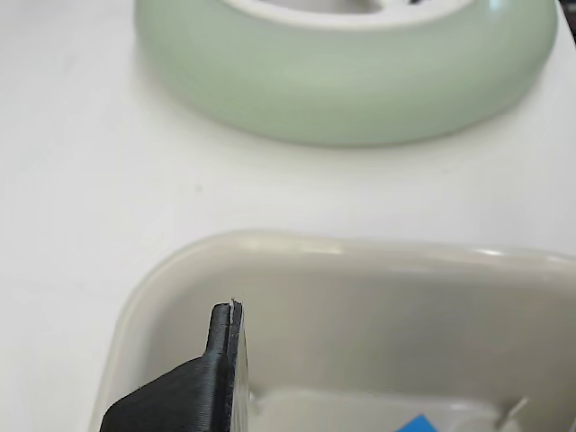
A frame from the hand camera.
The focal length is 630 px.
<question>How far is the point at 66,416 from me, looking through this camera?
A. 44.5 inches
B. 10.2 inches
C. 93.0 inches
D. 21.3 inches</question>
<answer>B.</answer>
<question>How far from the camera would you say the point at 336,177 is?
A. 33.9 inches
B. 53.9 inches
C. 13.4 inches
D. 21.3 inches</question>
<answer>C.</answer>
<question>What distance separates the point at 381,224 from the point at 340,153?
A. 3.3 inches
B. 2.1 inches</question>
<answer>B.</answer>
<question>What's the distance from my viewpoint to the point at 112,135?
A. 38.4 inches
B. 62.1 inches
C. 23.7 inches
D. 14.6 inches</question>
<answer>D.</answer>
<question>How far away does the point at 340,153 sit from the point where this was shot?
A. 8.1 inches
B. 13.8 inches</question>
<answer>B.</answer>
